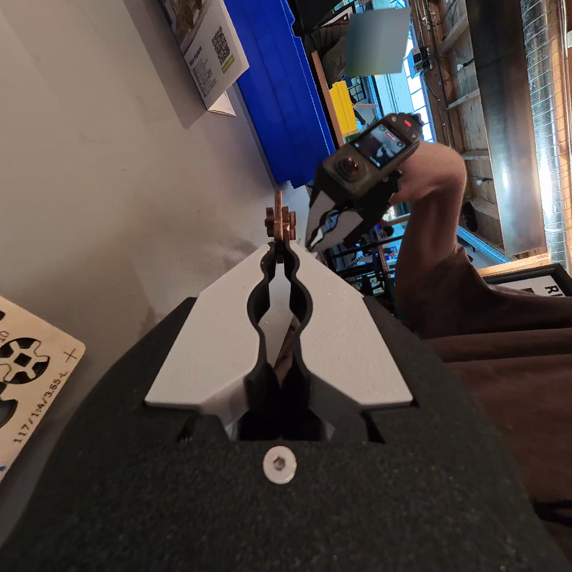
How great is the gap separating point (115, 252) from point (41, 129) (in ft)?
0.220

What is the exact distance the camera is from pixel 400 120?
0.826 feet

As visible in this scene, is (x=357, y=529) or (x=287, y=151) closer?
(x=357, y=529)

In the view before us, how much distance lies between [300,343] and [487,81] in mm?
4741

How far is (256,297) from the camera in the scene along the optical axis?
9.8 centimetres

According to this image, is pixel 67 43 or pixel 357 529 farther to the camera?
pixel 67 43

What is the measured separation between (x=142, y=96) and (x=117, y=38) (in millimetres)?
42

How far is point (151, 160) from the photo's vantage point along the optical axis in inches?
7.80

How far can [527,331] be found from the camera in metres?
0.331

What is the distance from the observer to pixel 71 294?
0.128 m

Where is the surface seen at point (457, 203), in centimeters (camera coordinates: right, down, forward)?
(23.5, -11.4, 37.4)

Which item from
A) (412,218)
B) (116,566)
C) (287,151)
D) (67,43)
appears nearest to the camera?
(116,566)

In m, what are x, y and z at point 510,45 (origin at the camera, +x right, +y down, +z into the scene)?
(2.532, -2.725, 2.999)

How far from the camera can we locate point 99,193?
153 millimetres

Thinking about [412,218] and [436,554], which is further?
[412,218]

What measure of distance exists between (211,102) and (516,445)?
1.432 feet

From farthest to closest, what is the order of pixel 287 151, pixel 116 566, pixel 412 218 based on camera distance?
pixel 287 151 > pixel 412 218 > pixel 116 566

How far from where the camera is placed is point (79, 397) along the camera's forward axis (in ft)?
0.400

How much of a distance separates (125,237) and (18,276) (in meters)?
0.059

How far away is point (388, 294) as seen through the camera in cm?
294.1

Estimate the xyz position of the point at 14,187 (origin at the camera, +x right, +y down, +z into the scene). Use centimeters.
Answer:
(-11.8, -4.3, 11.6)

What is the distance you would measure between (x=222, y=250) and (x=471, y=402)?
22.8cm

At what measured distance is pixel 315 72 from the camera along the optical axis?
1.526 m
